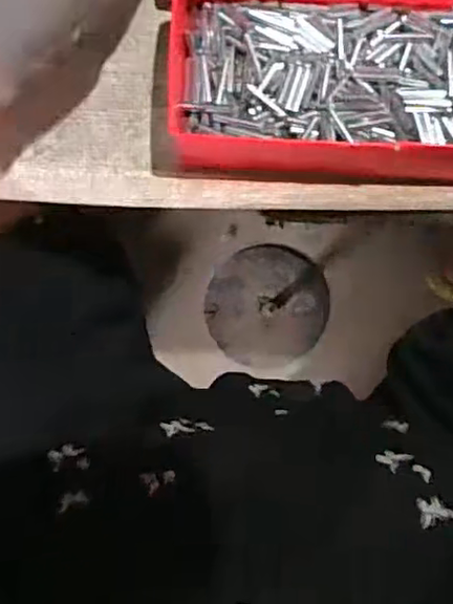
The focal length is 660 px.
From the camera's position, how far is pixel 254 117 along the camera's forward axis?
0.380m

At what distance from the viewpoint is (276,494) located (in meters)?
0.321

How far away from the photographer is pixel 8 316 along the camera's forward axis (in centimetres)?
45.9

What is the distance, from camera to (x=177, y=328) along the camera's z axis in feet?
3.068

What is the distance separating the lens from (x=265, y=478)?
1.082 ft

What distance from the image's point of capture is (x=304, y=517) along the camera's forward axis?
1.019 feet

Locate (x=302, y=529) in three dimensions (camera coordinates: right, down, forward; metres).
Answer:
(0.035, 0.102, 0.306)

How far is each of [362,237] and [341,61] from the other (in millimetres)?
577

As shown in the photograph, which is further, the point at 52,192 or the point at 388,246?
the point at 388,246

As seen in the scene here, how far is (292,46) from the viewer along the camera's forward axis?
0.379 meters

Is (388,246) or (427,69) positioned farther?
(388,246)

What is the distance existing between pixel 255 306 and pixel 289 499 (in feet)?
2.149

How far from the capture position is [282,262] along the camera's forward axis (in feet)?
3.175

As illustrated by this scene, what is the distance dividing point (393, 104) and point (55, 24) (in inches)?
7.59

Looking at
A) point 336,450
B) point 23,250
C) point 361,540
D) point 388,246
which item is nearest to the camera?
point 361,540

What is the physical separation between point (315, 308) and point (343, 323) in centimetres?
4.6

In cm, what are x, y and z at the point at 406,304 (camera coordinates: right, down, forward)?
(26.0, 0.1, 93.7)

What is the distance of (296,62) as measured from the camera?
1.243ft

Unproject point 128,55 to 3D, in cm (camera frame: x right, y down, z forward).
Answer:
(-6.0, -15.3, 40.1)

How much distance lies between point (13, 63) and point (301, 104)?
0.531 ft

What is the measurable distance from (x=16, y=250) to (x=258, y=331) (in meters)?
0.548

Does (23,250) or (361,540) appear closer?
(361,540)

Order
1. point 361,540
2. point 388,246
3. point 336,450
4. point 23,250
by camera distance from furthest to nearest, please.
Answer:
point 388,246 → point 23,250 → point 336,450 → point 361,540
